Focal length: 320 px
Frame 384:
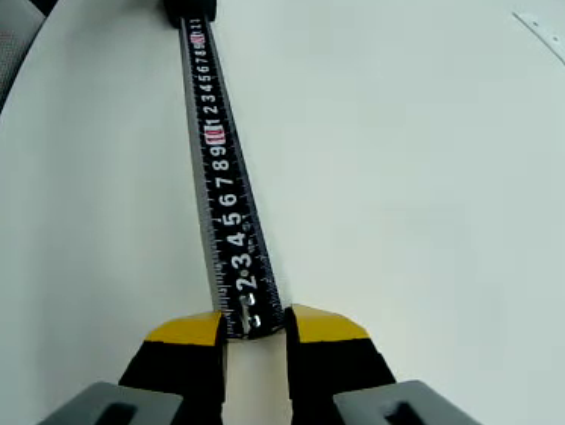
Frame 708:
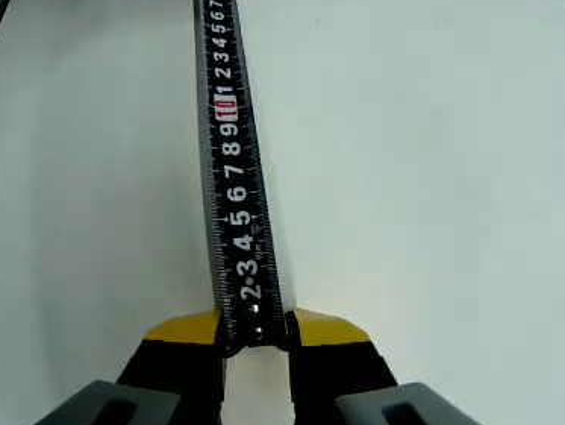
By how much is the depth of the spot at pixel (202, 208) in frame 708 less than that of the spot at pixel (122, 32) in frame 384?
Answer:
89 mm
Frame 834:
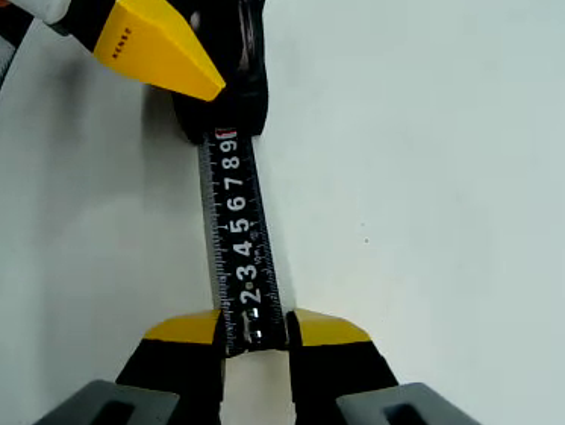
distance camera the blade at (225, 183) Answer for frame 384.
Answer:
approx. 149 mm
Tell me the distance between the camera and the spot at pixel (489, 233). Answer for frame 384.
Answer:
approx. 153 mm
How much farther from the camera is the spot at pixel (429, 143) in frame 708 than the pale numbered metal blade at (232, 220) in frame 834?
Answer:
24 mm
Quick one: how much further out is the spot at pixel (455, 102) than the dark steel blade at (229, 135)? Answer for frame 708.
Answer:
approx. 30 mm
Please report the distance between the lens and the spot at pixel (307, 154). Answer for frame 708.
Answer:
approx. 147 mm
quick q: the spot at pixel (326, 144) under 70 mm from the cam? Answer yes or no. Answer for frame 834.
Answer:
no
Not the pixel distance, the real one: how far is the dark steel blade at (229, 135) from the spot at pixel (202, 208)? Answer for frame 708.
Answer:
approx. 35 mm
